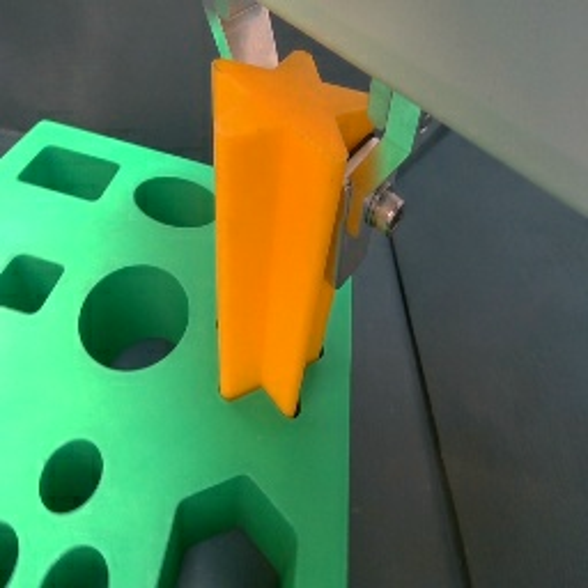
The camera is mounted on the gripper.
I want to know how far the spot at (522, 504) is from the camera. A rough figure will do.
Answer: 18 cm
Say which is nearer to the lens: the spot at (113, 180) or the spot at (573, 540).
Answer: The spot at (573, 540)
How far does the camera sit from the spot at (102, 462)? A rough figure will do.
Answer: 14 cm
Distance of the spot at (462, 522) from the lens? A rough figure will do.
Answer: 19 cm
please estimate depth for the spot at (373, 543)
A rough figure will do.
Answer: 19 cm
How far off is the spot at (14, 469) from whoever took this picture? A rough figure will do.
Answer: 14 cm
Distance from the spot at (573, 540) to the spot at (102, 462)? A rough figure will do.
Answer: 21 cm
